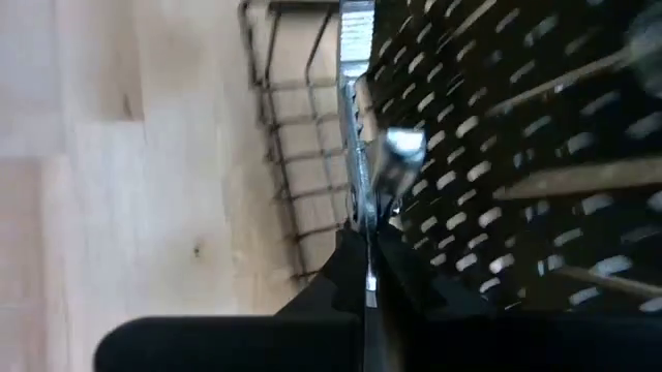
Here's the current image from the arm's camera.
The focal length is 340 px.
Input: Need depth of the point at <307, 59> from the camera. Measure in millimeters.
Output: about 279 mm
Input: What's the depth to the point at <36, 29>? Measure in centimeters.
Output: about 21.1 cm
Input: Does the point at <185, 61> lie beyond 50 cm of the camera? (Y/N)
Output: N
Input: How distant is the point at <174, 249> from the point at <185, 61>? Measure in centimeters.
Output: about 13.4 cm
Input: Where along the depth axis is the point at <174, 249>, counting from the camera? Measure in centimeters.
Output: about 21.9 cm
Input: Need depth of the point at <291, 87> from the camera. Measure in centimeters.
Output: about 26.9 cm
